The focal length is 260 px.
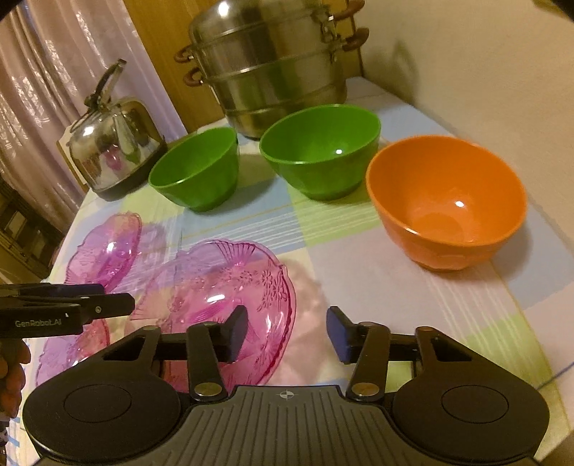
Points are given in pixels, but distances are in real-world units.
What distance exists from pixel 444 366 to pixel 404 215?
222 mm

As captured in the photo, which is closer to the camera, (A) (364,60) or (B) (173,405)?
(B) (173,405)

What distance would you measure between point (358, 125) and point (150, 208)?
38.6cm

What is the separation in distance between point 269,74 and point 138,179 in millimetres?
363

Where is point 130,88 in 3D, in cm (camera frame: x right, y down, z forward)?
(-88.9, -90.5, 114.4)

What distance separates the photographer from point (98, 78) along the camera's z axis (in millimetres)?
1032

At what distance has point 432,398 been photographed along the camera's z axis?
1.89 inches

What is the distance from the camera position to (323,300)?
24.4 cm

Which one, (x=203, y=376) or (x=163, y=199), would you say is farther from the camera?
(x=163, y=199)

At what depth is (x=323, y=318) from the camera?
232 millimetres

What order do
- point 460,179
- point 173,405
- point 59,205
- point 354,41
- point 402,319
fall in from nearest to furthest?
point 173,405
point 402,319
point 460,179
point 354,41
point 59,205

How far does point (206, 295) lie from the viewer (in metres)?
0.277

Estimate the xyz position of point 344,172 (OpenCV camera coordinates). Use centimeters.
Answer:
(6.3, -7.8, 27.1)

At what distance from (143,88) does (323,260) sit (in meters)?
1.540

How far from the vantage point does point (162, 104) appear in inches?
49.31

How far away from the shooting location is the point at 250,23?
0.297 metres

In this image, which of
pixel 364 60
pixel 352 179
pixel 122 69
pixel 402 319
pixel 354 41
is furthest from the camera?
pixel 364 60

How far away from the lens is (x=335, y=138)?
0.348 metres

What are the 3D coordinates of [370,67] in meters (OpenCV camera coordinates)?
(0.218, -0.460, 0.549)

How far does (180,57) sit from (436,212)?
1.819 feet

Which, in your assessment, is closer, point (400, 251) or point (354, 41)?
point (400, 251)

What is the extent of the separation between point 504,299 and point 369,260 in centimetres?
14.5

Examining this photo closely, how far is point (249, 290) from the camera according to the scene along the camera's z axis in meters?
0.260
